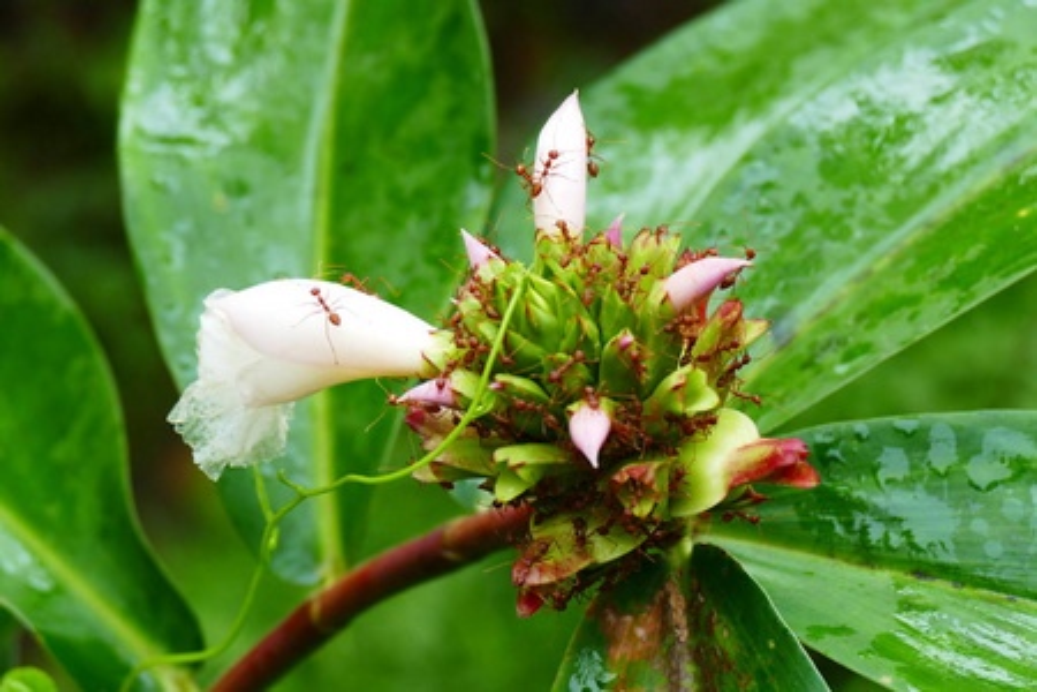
Wider than 10 cm? I mean the flower cluster at x=549, y=390. (yes/no)
=> Yes
From where this photo was taken, how far away is the pink bud at x=701, y=280, in centimeters? Leave out the unit.
=> 40.7
How far off is the white flower tube at x=286, y=363 from whoever took this picture, in centimeters? Leave out the unit.
=> 41.3
how far away is the white flower tube at x=286, y=363 from the pink bud at x=701, y=280
In centimeters, please. Leave out the unit.
=> 8.8
How wide is the pink bud at x=701, y=280 where the fingers would close on it, in centimeters? Leave out the unit.
=> 0.7
Please work out how wide the white flower tube at x=286, y=363 is. In centimeters, please. Leave out the unit.
=> 2.5
